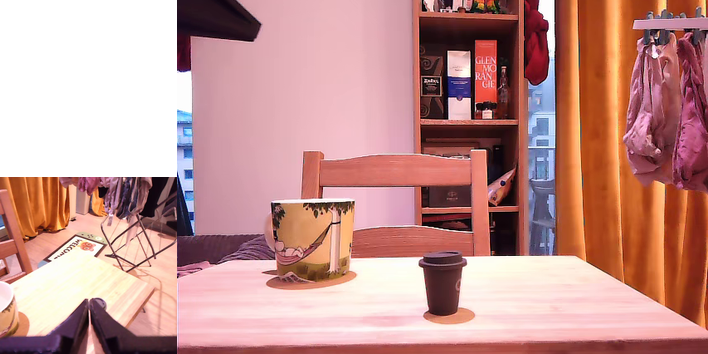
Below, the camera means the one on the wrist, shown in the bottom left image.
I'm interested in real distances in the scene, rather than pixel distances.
Find the distance between the spot at [143, 246] and the spot at [42, 229]. -> about 1.21 meters
quick q: the spot at [143, 246] under 1 meter from the cam? -> no
Depth comparison between the spot at [42, 229] and the spot at [153, 251]: which is farther? -> the spot at [42, 229]
camera to the spot at [9, 201] distance pls -> about 0.48 meters
Is the spot at [126, 223] or is the spot at [114, 261] the farther one from the camera? -> the spot at [126, 223]
depth from camera for the spot at [161, 304] -> about 1.29 meters
